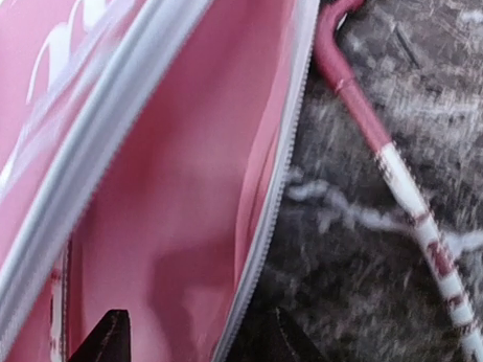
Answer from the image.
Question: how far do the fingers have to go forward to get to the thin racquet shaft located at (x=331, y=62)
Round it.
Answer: approx. 4 cm

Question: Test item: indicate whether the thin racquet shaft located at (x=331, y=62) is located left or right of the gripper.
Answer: right

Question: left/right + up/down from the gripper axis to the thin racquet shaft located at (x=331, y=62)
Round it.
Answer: 4 cm to the right / 7 cm up

